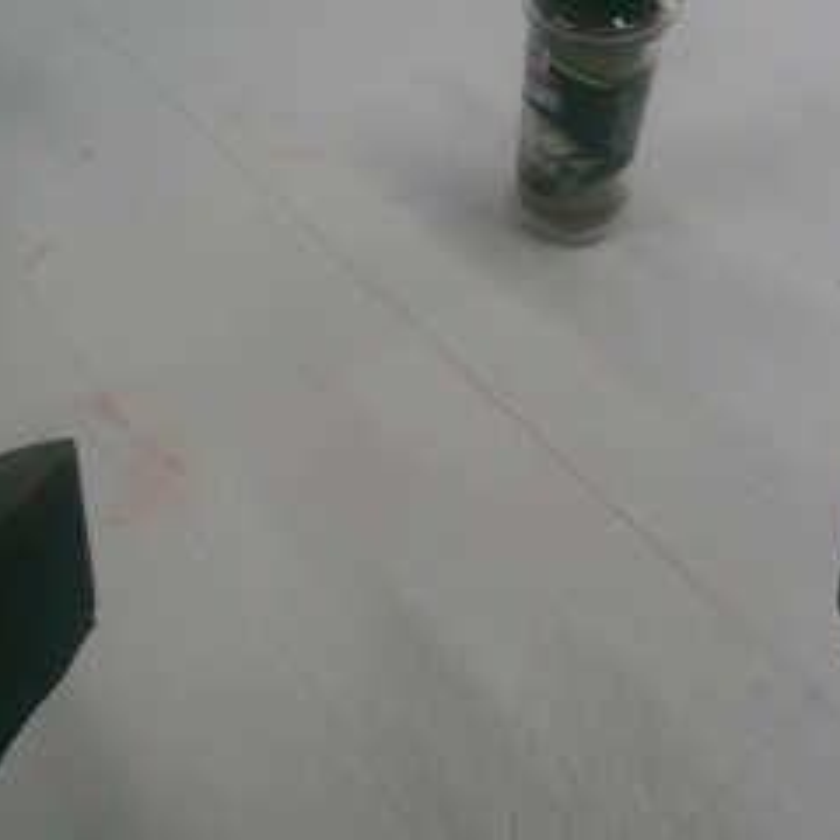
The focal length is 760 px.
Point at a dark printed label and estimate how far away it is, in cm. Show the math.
Pixel: (582, 113)
Edges: (522, 115), (637, 128)
Span in pixels = √((637 - 522)² + (128 - 115)²) = 116 px
True span ≈ 3.4 cm
Distance = focal length · true span / span in pixels = 760 · 3.4 / 116 = 22.3 cm
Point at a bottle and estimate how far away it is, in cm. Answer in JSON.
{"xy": [593, 36], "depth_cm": 20.0}
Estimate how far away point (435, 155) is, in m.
0.292
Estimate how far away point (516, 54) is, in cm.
32.4
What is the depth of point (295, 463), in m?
0.222
